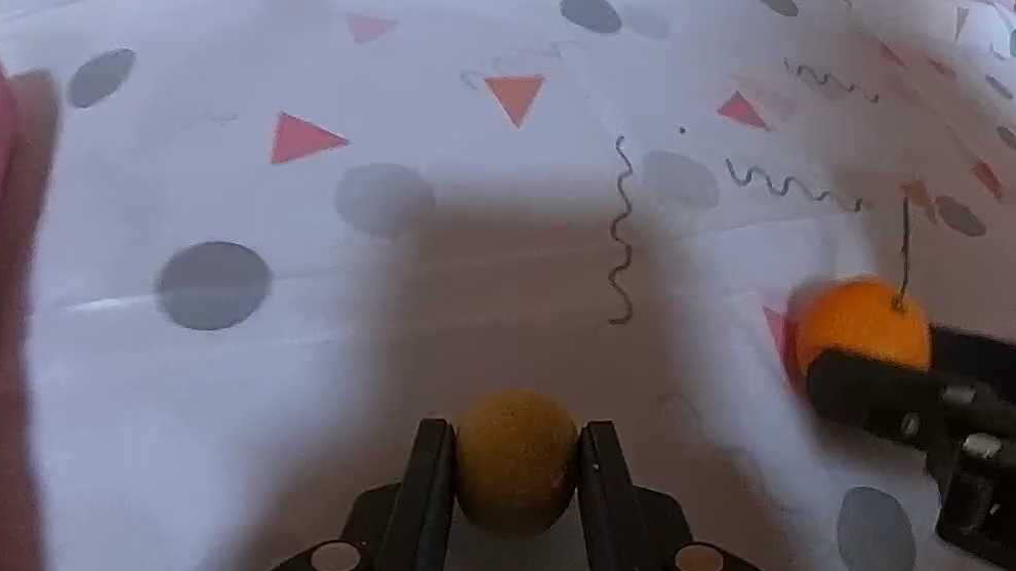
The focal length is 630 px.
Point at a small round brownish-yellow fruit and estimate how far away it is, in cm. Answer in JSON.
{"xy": [516, 462], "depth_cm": 10.5}
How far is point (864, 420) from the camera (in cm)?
13.4
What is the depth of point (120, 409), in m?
0.124
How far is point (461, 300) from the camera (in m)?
0.165
